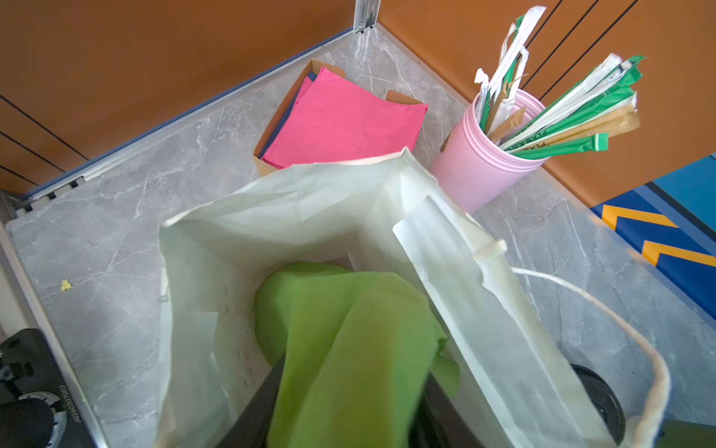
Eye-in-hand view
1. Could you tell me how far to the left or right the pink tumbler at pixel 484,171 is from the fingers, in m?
About 0.17 metres to the right, I think.
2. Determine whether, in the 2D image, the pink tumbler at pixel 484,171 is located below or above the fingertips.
In the 2D image, the pink tumbler at pixel 484,171 is above the fingertips.
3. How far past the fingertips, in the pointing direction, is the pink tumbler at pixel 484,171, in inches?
The pink tumbler at pixel 484,171: 9 inches.
